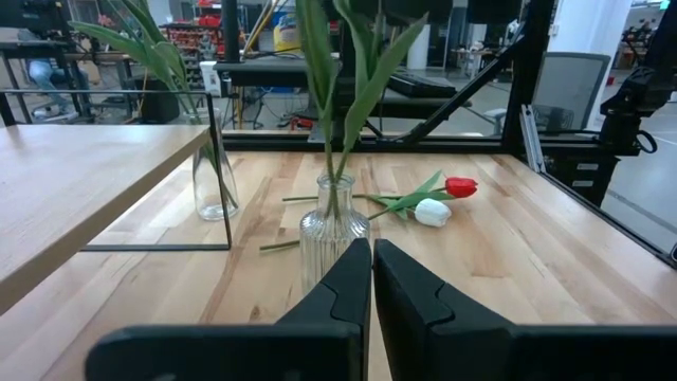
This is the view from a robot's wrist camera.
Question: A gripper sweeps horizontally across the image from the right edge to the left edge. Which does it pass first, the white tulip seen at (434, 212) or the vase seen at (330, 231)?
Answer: The white tulip

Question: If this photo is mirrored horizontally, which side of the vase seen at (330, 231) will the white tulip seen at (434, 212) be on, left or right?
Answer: Left

